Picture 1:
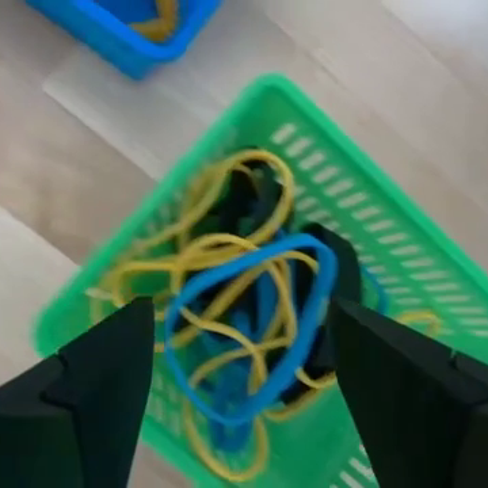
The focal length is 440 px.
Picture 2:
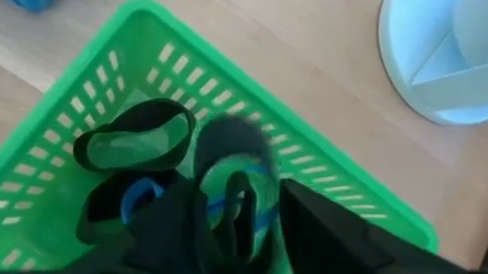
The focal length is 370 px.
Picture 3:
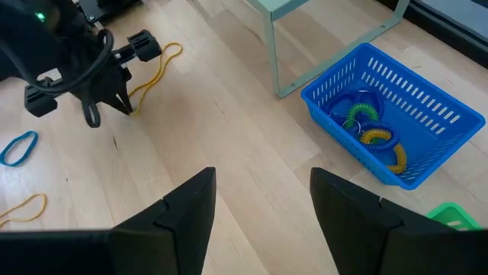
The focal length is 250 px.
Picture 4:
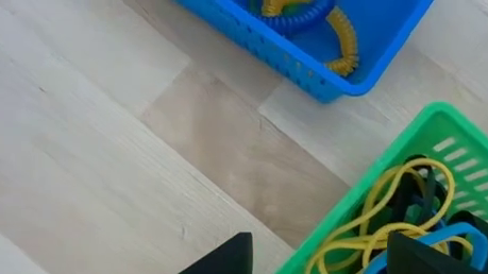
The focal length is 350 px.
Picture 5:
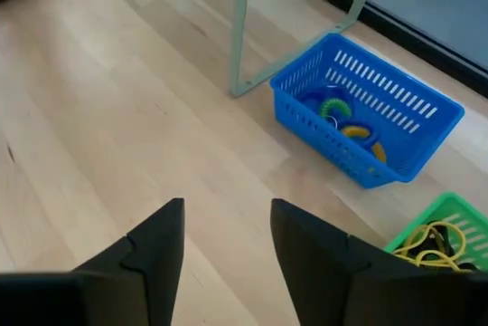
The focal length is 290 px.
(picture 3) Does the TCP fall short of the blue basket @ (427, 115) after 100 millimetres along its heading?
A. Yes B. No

A.

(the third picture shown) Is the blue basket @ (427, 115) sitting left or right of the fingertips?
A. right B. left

A.

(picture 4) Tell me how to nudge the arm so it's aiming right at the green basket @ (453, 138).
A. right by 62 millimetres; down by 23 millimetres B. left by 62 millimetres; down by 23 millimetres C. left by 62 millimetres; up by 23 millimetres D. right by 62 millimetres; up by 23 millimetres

D.

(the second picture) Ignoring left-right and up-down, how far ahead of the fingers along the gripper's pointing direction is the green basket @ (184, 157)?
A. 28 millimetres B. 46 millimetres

B.

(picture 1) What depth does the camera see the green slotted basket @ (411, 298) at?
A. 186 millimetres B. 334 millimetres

A.

